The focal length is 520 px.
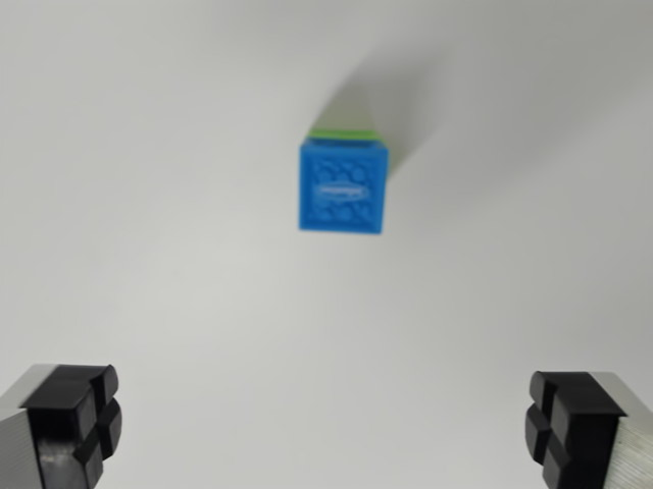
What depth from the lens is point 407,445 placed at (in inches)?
19.49

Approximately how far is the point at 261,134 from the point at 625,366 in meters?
0.378

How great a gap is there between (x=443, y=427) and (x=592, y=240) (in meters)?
0.215

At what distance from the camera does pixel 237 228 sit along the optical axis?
0.432 meters

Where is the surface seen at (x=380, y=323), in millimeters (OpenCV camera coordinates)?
(39, 69, 457)

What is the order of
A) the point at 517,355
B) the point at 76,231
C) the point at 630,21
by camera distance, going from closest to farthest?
the point at 630,21 < the point at 76,231 < the point at 517,355

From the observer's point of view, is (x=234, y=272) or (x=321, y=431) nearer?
(x=234, y=272)

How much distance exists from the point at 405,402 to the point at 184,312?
0.716 ft

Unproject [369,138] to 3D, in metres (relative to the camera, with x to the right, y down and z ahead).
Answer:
(0.026, -0.081, 0.387)

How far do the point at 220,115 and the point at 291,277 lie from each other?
0.145 meters

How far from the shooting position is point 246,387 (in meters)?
0.478

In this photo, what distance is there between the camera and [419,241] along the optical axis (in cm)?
43.3

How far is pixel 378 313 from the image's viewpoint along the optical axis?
454 mm

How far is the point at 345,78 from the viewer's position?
1.295 feet

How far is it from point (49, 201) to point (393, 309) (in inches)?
11.85

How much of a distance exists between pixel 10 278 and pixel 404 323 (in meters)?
0.343

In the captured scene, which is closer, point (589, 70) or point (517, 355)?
point (589, 70)

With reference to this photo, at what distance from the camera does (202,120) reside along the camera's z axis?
1.332 feet

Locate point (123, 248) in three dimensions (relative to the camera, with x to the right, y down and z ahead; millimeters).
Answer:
(-179, 2, 439)

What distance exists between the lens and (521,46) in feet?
1.267

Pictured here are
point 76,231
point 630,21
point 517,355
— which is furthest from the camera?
point 517,355

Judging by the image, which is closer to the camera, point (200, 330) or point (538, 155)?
point (538, 155)

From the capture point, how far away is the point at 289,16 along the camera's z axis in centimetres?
38.2
